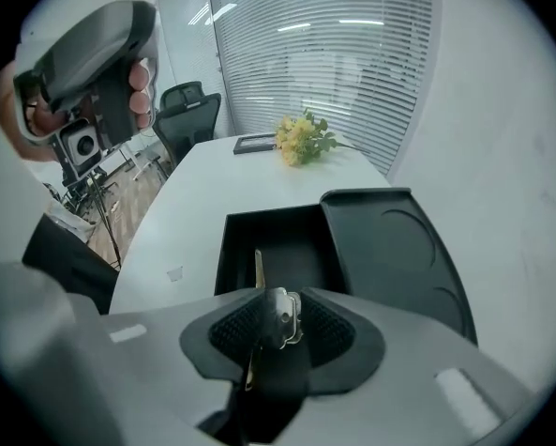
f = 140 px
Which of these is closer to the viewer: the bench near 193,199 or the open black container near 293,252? the open black container
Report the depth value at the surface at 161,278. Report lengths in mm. about 193 millimeters
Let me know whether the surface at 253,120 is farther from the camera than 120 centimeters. no
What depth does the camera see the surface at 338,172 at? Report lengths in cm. about 32.1 centimeters
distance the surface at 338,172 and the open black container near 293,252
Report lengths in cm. about 24.2 centimeters
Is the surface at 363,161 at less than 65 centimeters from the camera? yes
